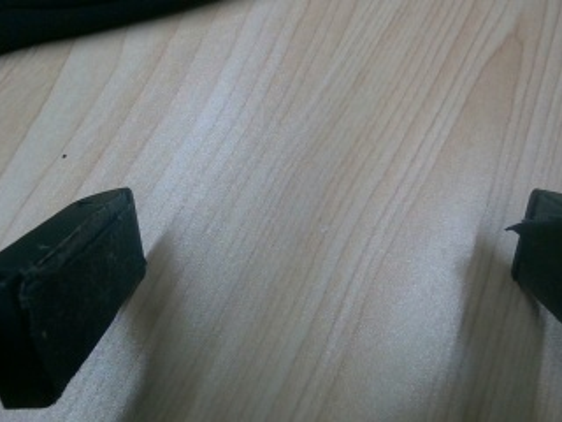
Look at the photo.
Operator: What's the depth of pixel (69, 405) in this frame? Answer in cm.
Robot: about 8.6 cm
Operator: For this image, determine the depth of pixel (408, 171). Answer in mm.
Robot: about 105 mm
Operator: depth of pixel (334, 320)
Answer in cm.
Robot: about 9.0 cm
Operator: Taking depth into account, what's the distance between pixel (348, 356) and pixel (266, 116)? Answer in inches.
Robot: about 2.7 in
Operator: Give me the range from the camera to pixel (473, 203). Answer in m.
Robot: about 0.100 m
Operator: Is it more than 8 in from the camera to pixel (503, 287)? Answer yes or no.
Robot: no
